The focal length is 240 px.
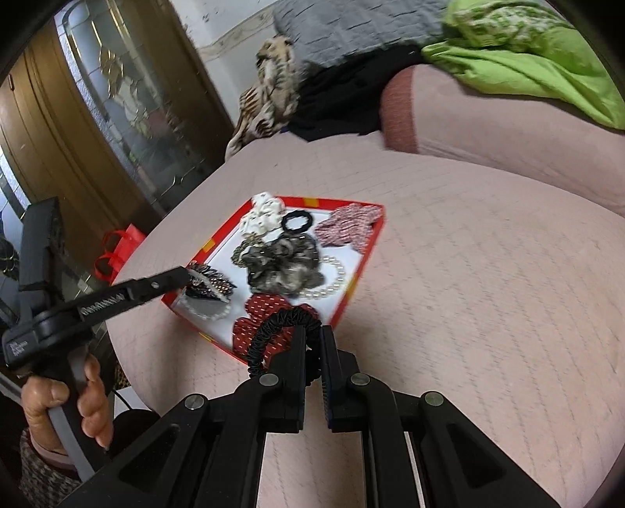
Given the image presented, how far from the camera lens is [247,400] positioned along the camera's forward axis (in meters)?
0.07

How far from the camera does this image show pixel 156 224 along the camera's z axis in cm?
91.7

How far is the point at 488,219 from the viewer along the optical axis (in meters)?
0.28

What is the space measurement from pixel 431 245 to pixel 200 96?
1.21 m

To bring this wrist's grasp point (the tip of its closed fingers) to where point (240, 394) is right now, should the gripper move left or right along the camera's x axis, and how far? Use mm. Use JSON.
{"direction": "left", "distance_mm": 23}

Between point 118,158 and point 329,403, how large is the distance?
111.3 centimetres

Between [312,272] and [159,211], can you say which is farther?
[159,211]

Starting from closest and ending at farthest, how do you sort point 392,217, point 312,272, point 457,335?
point 457,335
point 312,272
point 392,217

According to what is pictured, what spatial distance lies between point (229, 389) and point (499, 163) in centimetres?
62.4

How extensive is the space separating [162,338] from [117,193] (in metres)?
0.81

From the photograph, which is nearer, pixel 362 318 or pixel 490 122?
pixel 362 318

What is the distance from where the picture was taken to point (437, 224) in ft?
1.00

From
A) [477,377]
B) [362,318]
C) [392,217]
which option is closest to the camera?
[477,377]

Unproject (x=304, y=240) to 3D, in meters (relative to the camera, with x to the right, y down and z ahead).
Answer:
(-0.005, -0.035, 0.286)

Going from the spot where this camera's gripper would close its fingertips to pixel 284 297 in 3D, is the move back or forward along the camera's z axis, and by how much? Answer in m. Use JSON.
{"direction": "forward", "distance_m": 0.138}

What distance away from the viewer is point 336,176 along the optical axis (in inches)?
18.30

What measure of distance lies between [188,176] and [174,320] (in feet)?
3.00

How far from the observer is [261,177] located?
566 mm

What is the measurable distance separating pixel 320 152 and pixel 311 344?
0.54 metres

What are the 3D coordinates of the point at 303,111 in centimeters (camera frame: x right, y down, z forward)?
(-1.7, -49.4, 63.2)

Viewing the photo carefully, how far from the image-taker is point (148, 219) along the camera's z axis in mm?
880

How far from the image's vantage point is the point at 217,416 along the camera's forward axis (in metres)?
0.06

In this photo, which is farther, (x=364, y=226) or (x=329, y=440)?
(x=364, y=226)

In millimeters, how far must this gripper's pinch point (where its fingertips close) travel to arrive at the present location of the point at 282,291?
133

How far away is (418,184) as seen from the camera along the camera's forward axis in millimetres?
375

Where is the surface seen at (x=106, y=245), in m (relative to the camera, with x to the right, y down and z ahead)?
(-0.844, -0.102, 0.738)

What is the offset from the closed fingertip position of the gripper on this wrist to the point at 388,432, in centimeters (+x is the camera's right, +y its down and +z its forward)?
(2.1, 0.8, -7.7)
